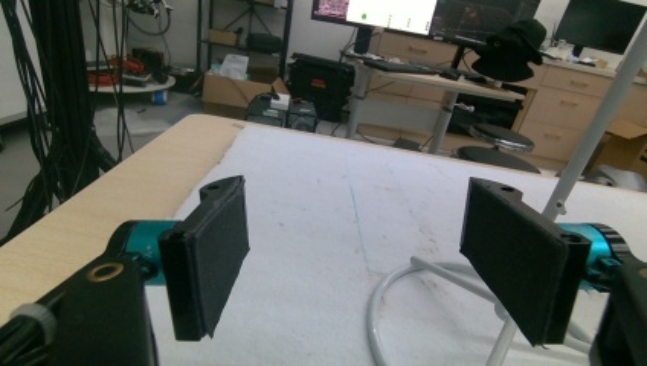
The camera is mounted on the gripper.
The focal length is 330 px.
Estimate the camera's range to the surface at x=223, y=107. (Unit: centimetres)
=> roughly 255.6 centimetres
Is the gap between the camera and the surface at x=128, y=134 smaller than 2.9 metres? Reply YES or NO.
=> YES
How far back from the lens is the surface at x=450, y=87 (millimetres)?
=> roughly 1512 millimetres
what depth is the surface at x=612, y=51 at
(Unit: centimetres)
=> roughly 278.5 centimetres
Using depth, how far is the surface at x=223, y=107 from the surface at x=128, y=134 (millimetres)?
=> roughly 771 millimetres
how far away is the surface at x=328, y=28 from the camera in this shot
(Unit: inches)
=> roughly 118.4 inches
